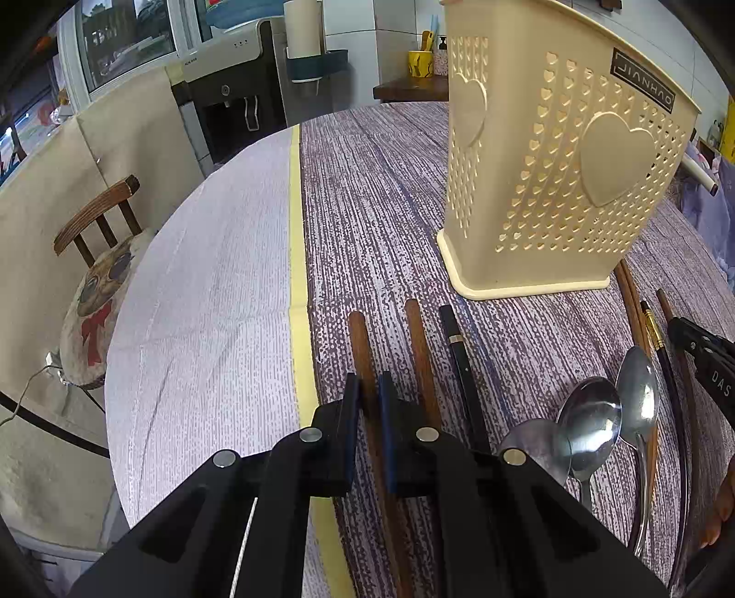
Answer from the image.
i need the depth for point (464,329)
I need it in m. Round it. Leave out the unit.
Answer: 0.14
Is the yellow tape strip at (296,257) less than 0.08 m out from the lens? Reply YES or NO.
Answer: NO
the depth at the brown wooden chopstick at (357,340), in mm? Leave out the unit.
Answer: 142
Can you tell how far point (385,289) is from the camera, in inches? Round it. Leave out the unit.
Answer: 6
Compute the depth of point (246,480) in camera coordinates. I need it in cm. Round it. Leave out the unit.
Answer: 6
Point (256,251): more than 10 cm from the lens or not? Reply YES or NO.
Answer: YES
